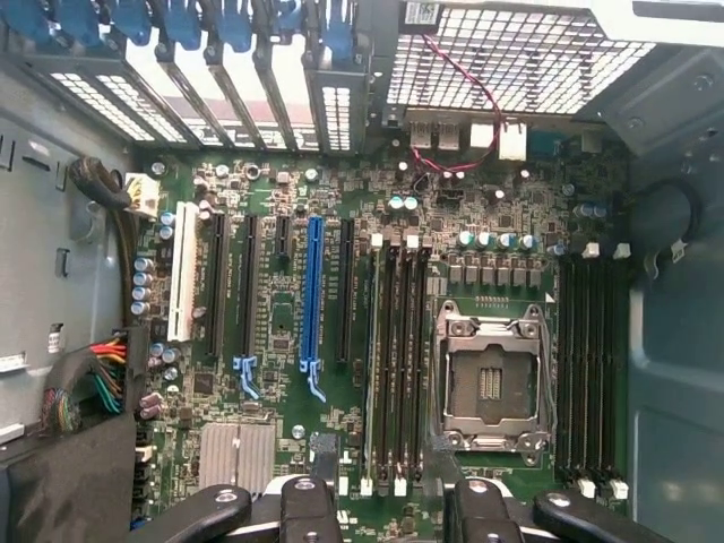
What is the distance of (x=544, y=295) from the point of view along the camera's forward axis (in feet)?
0.96

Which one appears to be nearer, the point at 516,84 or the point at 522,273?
the point at 516,84

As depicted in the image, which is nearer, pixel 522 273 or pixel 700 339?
pixel 700 339

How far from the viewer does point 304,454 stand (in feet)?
0.93

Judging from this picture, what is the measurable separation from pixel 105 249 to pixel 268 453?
0.16m

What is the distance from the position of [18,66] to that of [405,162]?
0.21 m

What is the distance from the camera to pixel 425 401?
284 millimetres

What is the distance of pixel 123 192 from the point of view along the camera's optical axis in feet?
0.81

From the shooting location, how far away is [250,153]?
0.29m

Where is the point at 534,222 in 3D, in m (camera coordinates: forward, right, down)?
(0.295, 0.115, -0.036)

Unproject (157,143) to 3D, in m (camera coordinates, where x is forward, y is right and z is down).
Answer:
(0.282, -0.130, -0.085)

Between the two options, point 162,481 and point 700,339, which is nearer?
point 700,339

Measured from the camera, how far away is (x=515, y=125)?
267 mm

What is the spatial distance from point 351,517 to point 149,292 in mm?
192

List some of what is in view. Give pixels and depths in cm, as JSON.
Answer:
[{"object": "CPU socket", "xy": [492, 386], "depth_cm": 28.5}]

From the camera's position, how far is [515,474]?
28.4 centimetres

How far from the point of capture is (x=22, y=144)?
0.20m

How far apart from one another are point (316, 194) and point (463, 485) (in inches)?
8.72
